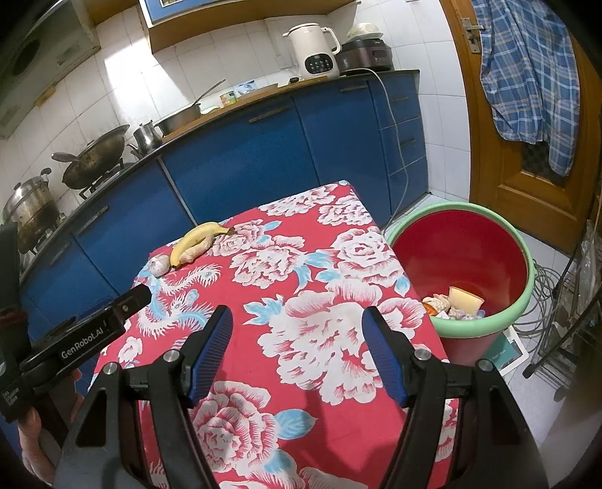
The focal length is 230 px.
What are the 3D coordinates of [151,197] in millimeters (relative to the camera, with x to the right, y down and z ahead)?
(-442, -155, 573)

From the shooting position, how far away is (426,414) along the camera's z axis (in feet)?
0.153

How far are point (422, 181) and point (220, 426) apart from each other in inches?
56.54

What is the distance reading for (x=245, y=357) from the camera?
23.9 centimetres

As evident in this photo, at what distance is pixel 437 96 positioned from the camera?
0.835m

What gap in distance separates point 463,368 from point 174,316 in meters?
0.385

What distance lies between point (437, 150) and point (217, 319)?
4.584 ft

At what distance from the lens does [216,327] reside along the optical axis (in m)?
0.095

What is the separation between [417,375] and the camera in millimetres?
65

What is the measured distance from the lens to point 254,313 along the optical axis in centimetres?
28.9

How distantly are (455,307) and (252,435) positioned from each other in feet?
1.541

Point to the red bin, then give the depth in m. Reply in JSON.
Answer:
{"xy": [485, 263], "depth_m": 0.331}

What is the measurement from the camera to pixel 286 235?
410 mm

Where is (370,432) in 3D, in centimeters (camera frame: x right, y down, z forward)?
(5.9, 15.2, 14.0)

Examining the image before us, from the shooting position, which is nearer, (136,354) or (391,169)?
(136,354)

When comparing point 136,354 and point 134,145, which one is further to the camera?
point 134,145

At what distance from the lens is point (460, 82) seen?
0.675 metres

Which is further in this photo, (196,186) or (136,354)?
(196,186)
